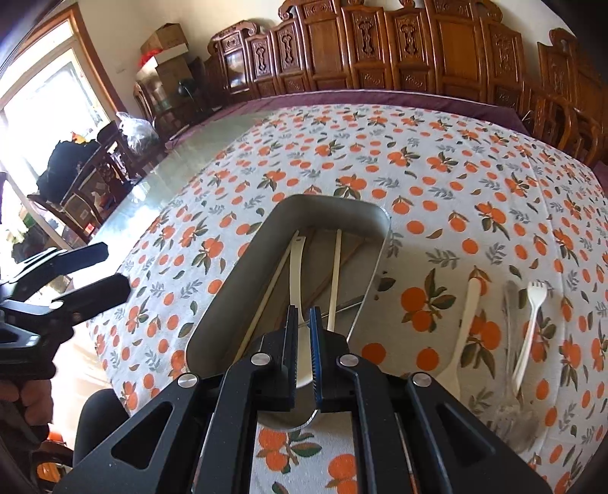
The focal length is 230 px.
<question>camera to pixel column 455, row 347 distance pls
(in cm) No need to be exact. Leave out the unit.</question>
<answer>17</answer>
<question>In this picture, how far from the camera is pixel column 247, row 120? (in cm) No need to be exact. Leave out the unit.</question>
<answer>66</answer>
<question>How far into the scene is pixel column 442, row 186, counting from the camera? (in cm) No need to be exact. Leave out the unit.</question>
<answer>28</answer>
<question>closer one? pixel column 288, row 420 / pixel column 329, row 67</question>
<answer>pixel column 288, row 420</answer>
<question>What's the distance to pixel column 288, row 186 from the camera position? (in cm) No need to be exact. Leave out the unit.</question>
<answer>36</answer>
